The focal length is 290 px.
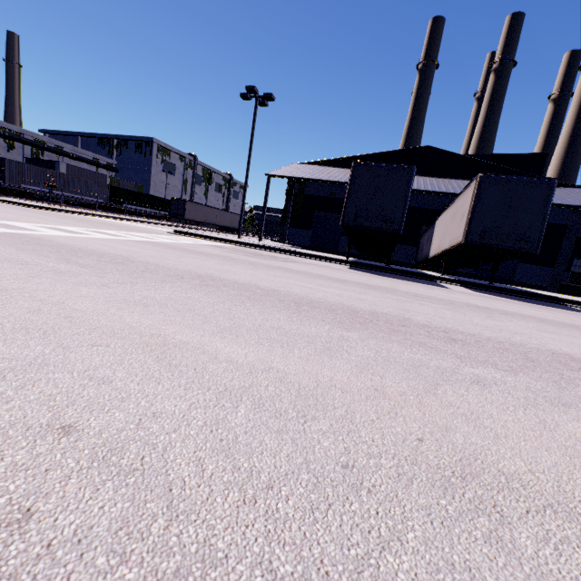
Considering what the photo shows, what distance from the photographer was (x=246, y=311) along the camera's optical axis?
3104 mm

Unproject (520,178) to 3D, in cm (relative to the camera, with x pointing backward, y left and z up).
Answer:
(-1109, -879, 428)

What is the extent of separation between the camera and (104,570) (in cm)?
68

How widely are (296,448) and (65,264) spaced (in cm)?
428

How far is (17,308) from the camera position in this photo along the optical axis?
7.11 feet

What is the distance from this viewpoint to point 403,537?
0.88 metres

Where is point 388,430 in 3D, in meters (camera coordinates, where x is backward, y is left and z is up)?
(-1.41, -0.48, -0.68)

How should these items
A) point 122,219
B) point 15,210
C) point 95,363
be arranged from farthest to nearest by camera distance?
point 122,219 → point 15,210 → point 95,363

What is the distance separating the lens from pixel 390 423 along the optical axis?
1476 millimetres

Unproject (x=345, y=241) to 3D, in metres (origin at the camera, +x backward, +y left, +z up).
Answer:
(-28.38, -5.36, 4.83)

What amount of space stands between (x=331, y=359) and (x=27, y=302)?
244 cm

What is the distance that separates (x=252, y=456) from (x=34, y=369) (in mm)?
1184

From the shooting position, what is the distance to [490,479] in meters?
1.19

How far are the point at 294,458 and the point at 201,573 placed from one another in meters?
0.48

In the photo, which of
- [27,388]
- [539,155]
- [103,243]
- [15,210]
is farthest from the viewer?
[539,155]

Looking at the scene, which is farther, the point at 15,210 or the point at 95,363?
the point at 15,210

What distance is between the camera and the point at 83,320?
213cm

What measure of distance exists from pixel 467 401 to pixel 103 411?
6.65ft

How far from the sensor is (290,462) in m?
1.11

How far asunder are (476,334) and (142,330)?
156 inches

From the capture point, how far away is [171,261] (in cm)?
586

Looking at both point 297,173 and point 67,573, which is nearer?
point 67,573

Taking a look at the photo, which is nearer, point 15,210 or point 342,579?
point 342,579
